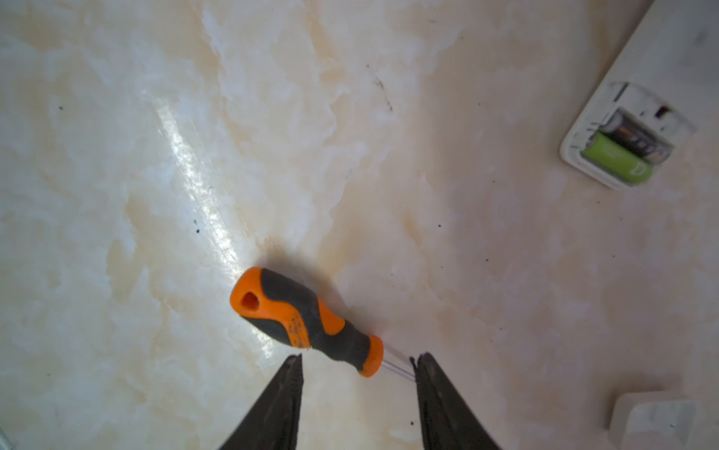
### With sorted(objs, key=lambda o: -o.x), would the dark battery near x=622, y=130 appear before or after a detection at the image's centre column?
before

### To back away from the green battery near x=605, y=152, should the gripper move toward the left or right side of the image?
left

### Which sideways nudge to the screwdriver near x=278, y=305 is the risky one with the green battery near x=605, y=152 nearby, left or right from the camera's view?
right

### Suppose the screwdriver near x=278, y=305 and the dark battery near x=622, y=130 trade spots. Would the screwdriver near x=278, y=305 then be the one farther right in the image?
yes

